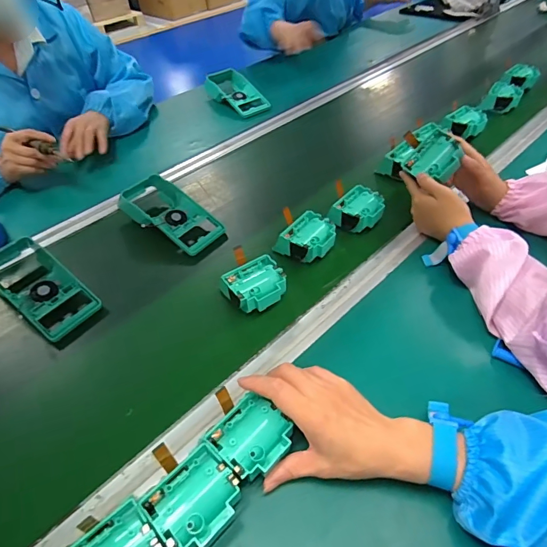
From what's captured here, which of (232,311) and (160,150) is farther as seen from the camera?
(160,150)

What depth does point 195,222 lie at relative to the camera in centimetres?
67.0

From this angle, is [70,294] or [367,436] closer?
[367,436]

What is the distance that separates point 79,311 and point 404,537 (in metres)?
0.467

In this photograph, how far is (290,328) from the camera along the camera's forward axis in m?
0.525

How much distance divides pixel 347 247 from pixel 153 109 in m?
0.699

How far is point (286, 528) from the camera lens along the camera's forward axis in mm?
364

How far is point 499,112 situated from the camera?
916 mm

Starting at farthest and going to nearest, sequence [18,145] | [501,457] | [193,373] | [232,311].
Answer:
1. [18,145]
2. [232,311]
3. [193,373]
4. [501,457]

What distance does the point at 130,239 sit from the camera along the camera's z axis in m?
0.665

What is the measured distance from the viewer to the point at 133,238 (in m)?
0.666

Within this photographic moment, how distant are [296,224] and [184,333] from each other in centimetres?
22.9

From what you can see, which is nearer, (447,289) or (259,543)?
(259,543)

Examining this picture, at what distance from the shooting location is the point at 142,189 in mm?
714

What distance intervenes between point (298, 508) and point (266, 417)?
3.33 inches

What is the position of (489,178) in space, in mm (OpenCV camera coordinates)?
(322, -142, 605)

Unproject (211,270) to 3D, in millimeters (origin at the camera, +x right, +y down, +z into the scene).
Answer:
(-94, -5, 616)

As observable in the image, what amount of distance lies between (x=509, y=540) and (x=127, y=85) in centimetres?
102.6

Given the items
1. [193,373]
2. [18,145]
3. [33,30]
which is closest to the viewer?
[193,373]

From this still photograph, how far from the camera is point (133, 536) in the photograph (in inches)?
13.01

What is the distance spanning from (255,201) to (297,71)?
550 mm

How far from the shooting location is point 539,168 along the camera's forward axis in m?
0.751

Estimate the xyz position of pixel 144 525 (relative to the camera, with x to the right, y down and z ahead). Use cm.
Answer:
(-10.6, 20.8, 33.4)
